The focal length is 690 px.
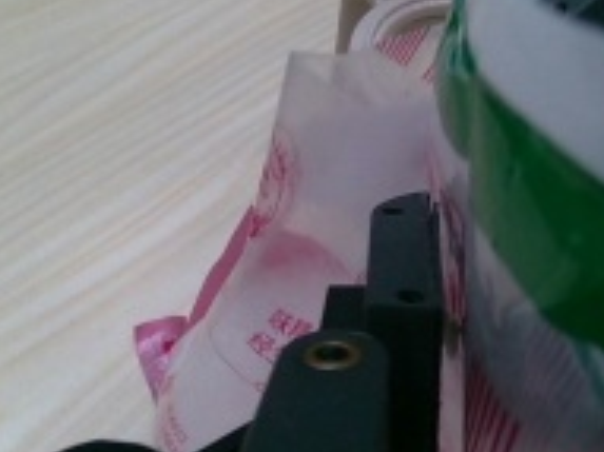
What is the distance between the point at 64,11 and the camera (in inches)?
14.44

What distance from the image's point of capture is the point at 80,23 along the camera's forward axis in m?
0.361

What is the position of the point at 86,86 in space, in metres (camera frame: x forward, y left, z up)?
(0.331, 0.095, 0.062)

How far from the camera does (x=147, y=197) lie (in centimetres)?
29.0

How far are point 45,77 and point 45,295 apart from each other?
4.75 inches

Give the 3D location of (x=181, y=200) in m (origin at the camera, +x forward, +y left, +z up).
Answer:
(0.289, 0.047, 0.010)

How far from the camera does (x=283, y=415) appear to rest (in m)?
0.065

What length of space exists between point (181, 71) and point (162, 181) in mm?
71

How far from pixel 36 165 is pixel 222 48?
10.7cm

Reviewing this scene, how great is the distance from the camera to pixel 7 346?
24.7 centimetres

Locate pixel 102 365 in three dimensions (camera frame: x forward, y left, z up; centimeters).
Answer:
(24.3, 6.6, -4.7)

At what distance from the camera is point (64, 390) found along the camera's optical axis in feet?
0.776

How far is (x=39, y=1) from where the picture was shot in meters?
0.371

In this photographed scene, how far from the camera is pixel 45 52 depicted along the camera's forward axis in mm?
346

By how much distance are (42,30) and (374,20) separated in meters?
0.205

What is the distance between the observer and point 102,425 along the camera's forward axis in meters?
0.229
